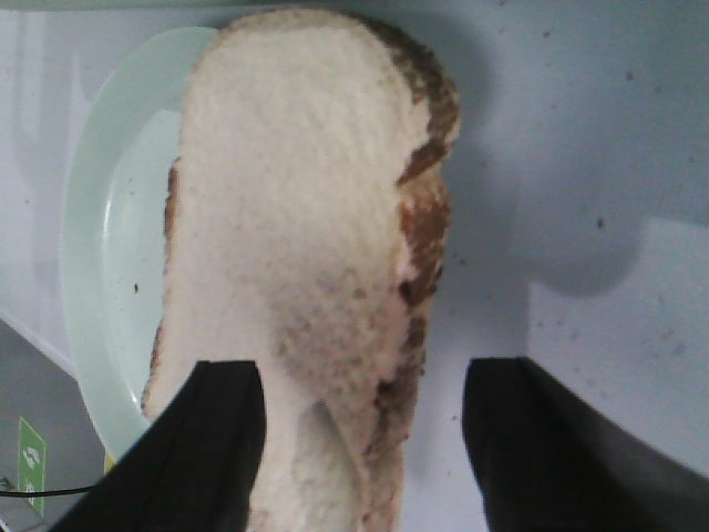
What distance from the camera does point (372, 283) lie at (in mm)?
123

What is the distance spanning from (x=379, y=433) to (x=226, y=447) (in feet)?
0.16

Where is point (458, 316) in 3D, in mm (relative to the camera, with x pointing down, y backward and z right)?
(18, -159, 31)

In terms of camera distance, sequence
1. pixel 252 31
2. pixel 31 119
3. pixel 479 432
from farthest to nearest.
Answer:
1. pixel 31 119
2. pixel 252 31
3. pixel 479 432

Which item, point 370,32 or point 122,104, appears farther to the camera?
point 122,104

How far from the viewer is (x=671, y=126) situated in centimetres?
12.4

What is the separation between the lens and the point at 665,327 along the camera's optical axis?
0.13 m

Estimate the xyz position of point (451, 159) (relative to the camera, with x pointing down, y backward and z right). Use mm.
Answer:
(-27, -159, 29)

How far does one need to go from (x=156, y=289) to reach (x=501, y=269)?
163 mm

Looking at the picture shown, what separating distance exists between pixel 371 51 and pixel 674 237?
8.0 cm

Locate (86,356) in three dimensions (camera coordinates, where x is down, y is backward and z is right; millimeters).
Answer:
(50, -267, -128)

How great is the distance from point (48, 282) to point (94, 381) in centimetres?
10.5

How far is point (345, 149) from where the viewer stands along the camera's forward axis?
0.418 ft

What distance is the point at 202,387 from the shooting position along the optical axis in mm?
100

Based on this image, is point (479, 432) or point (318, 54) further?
point (318, 54)

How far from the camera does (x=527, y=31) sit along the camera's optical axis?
14.4 centimetres

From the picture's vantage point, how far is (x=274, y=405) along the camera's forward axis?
5.83 inches

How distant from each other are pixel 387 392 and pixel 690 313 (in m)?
0.07

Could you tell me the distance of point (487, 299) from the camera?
15.3cm

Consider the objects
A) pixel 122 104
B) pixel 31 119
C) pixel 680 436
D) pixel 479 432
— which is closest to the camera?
pixel 479 432

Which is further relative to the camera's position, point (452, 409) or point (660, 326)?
point (452, 409)

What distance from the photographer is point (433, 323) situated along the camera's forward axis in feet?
0.54

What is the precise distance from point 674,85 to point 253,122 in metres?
0.10
